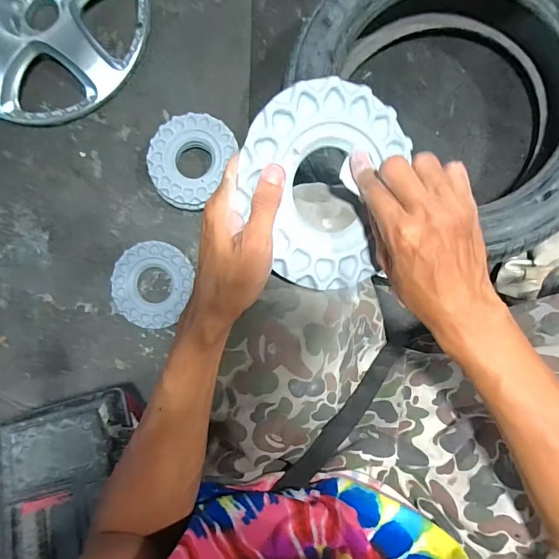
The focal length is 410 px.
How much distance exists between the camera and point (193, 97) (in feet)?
2.847

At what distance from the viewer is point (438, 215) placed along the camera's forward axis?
29.9 cm

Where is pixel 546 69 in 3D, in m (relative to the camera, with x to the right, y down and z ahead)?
(0.429, -0.333, 0.701)

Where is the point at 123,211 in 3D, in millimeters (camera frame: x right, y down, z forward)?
(-314, -131, 831)

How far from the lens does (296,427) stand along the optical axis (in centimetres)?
39.2

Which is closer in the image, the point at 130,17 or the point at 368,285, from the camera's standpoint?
the point at 368,285

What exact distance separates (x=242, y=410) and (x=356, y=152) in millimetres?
252

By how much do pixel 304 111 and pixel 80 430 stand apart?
52.6cm

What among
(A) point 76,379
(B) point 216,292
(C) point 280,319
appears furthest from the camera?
(A) point 76,379

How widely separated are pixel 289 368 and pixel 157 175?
0.551m

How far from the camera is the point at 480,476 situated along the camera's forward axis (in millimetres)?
384

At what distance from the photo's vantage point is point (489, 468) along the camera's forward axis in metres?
0.380

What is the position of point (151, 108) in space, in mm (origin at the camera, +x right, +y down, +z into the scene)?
(-262, -342, 864)

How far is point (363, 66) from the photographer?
0.811 meters

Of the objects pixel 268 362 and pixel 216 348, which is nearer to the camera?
pixel 216 348

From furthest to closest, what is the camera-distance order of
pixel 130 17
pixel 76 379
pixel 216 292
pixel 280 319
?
pixel 130 17, pixel 76 379, pixel 280 319, pixel 216 292

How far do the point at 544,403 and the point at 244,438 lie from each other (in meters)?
0.244

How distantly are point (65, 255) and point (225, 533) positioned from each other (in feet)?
2.178

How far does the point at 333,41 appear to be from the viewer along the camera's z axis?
26.61 inches

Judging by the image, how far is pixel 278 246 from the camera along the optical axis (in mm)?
340

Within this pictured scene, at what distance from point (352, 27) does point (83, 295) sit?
0.686 metres

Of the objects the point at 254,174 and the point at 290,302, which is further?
the point at 290,302

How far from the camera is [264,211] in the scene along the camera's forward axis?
31.2 cm
